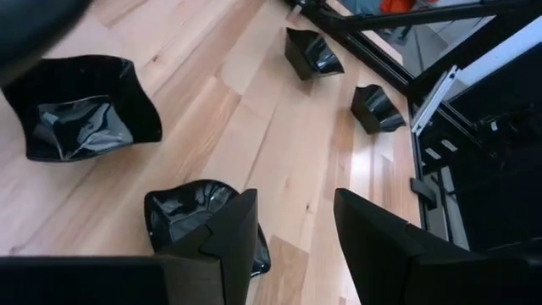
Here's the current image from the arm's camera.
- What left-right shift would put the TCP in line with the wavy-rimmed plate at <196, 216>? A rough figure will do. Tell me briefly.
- About 0.07 m to the left.
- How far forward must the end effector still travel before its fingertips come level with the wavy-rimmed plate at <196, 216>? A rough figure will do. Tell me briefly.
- Close to 0.09 m.
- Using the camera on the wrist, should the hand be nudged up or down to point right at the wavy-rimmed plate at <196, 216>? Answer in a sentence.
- It has to go down to point at the wavy-rimmed plate at <196, 216>.
